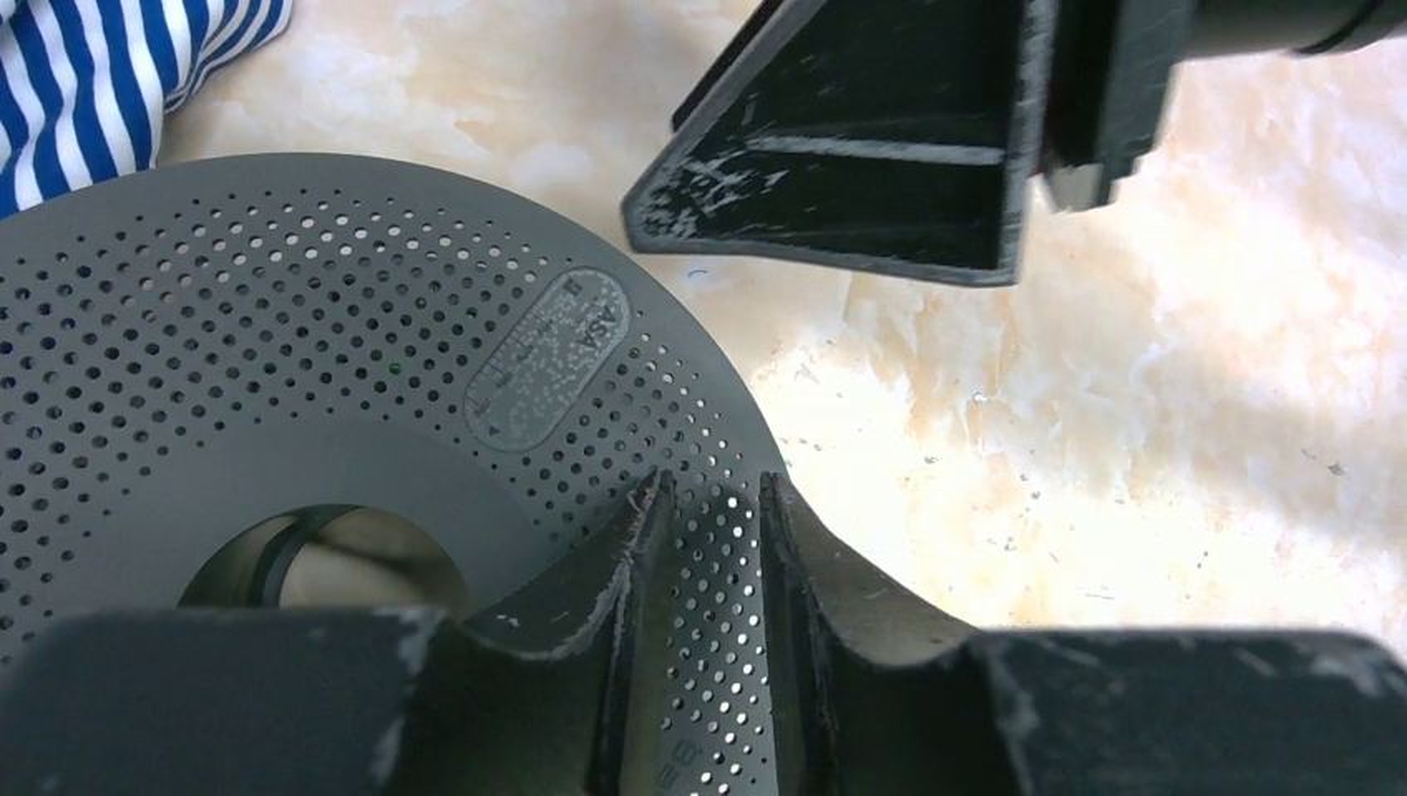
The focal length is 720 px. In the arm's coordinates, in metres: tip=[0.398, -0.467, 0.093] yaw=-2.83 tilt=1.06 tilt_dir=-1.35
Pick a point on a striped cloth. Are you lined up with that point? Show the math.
Striped cloth: pixel (105, 58)
Where the gripper would land if lowered straight down: (708, 492)
Offset right in the image ≈ -0.144 m
Offset up in the image ≈ 0.102 m
Image right, in the arm's axes = (cos(yaw), sin(yaw)) = (cos(-2.83), sin(-2.83)) = (-0.952, -0.307)
Image up, in the arm's axes = (-sin(yaw), cos(yaw)) = (0.307, -0.952)
Move = offset right × image right + offset up × image up = -0.144 × (-0.952, -0.307) + 0.102 × (0.307, -0.952) = (0.168, -0.053) m
Target = tip + move = (0.398, -0.467) + (0.168, -0.053) = (0.566, -0.520) m
Length of the move = √(0.168² + (-0.053)²) = 0.176 m
Lined up (within 0.02 m)? 0.176 ≥ 0.02, so no
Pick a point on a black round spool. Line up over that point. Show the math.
Black round spool: pixel (314, 330)
Where the gripper would land if lowered straight down: (708, 492)
Offset right in the image ≈ -0.080 m
Offset up in the image ≈ 0.031 m
Image right, in the arm's axes = (cos(yaw), sin(yaw)) = (cos(-2.83), sin(-2.83)) = (-0.952, -0.307)
Image up, in the arm's axes = (-sin(yaw), cos(yaw)) = (0.307, -0.952)
Move = offset right × image right + offset up × image up = -0.080 × (-0.952, -0.307) + 0.031 × (0.307, -0.952) = (0.086, -0.005) m
Target = tip + move = (0.398, -0.467) + (0.086, -0.005) = (0.484, -0.472) m
Length of the move = √(0.086² + (-0.005)²) = 0.086 m
Lined up before moving (within 0.02 m)? 0.086 ≥ 0.02, so no
